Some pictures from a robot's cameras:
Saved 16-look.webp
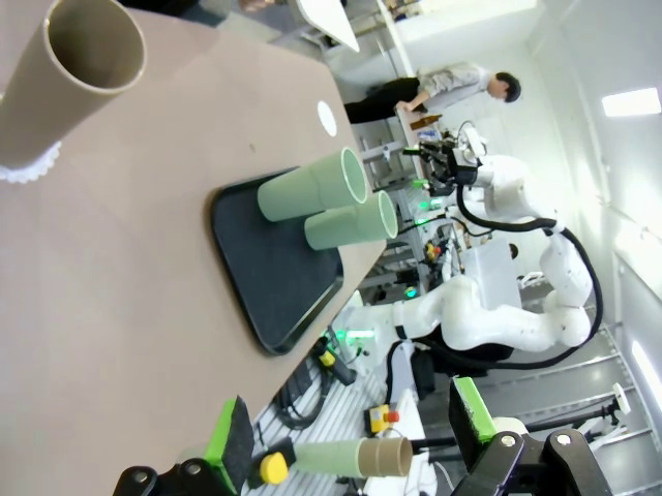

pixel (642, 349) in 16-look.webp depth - 2.87 m
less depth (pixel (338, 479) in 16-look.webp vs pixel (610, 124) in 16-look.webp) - pixel (338, 479) in 16-look.webp
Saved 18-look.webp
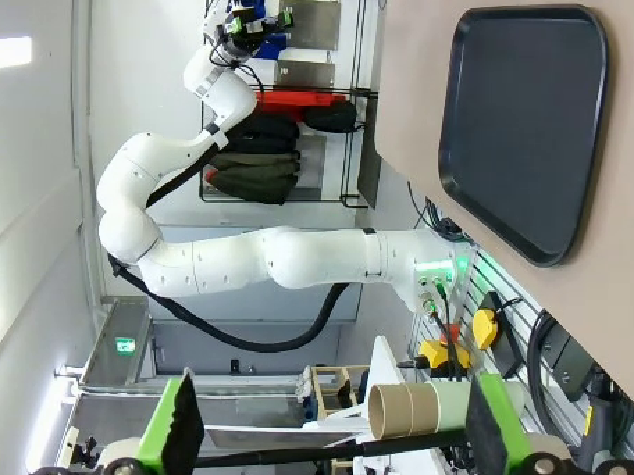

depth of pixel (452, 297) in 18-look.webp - 0.98 m
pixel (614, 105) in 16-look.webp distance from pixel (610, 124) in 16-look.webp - 0.27 m
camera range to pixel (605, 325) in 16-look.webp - 3.70 m
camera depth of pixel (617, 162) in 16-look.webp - 2.77 m
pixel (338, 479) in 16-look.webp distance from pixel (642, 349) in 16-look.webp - 3.84 m
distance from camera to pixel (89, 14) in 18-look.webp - 3.68 m
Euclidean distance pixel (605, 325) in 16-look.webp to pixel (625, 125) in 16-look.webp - 2.50 m
